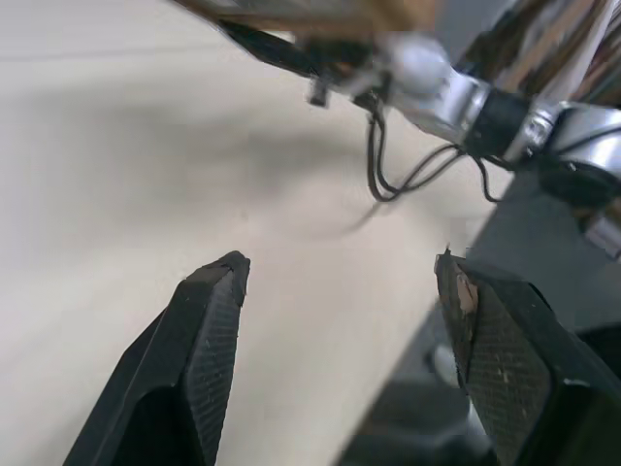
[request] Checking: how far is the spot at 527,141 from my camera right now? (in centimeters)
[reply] It's 30.9 centimetres away.
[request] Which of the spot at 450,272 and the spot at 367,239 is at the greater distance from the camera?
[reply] The spot at 367,239, I'd say.
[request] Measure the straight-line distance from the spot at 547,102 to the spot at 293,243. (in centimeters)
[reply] Around 24.3 centimetres.
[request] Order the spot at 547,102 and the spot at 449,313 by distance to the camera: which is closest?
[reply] The nearer one is the spot at 449,313.
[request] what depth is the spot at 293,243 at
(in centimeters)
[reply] The spot at 293,243 sits about 31.4 centimetres away.
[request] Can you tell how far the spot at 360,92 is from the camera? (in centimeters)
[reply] That's 29.9 centimetres.
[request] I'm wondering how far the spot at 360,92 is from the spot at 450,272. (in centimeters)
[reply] Roughly 23.8 centimetres.
